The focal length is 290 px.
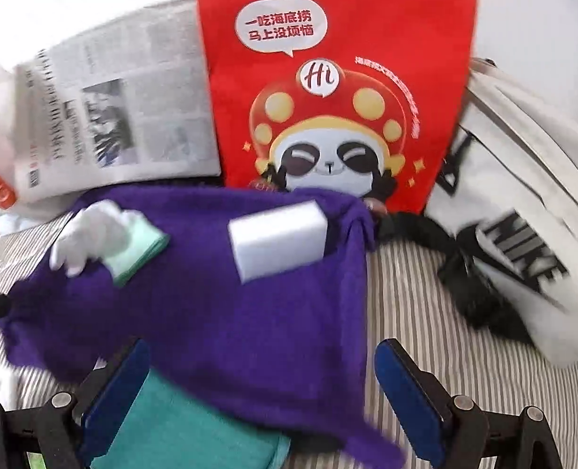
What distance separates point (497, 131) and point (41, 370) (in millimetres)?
492

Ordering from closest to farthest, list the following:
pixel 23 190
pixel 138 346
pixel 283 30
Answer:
pixel 138 346 → pixel 283 30 → pixel 23 190

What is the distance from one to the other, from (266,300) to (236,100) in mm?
184

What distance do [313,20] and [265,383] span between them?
28.5 cm

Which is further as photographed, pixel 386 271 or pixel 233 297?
pixel 386 271

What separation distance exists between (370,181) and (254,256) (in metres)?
0.140

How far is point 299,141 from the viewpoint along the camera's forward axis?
0.264 metres

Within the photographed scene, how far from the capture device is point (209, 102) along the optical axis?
249 mm

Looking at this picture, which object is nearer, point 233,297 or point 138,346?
point 138,346

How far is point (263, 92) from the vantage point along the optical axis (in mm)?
237

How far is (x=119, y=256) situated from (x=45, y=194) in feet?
0.444

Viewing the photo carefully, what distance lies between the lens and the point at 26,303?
0.200m

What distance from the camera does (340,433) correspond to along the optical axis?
0.504 feet

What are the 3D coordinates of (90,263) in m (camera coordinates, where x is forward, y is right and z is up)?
(0.272, -0.223, -0.029)

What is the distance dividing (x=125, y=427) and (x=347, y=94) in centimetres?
29.9

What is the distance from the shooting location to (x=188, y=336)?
22.2cm

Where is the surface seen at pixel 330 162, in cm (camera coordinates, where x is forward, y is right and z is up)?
(27.3, 4.1, 7.0)

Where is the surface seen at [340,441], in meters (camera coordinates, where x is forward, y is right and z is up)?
(0.164, 0.040, -0.144)

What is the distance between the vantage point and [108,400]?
0.206ft

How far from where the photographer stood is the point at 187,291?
0.828 ft

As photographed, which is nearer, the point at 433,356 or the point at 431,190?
the point at 433,356

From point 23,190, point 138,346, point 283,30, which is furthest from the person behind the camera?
point 23,190

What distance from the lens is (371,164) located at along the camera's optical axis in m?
0.268
